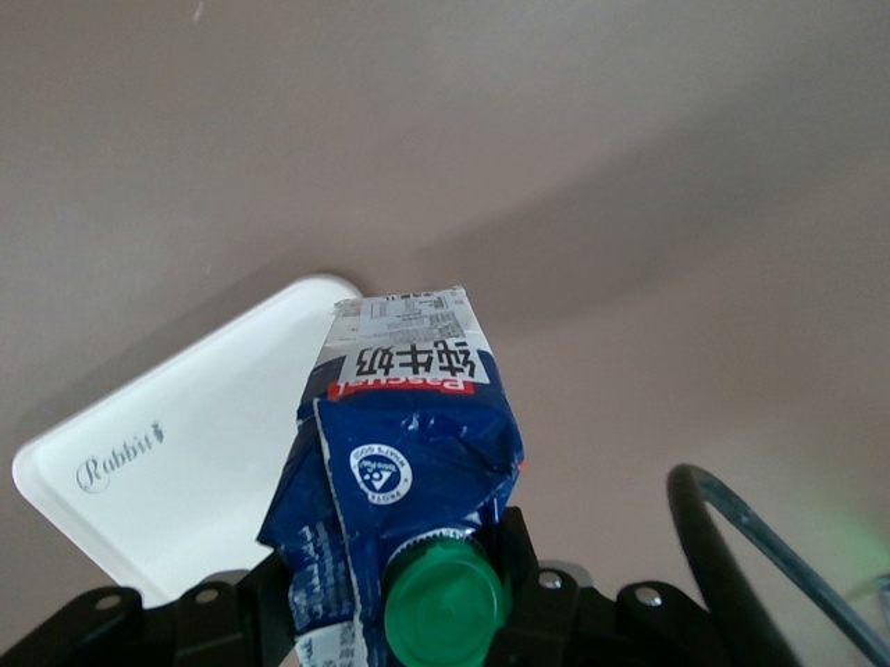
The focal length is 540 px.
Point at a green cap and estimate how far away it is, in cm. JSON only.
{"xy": [442, 614], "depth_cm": 11.7}
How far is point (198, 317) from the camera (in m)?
0.397
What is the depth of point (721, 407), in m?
0.461
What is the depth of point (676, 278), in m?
0.415
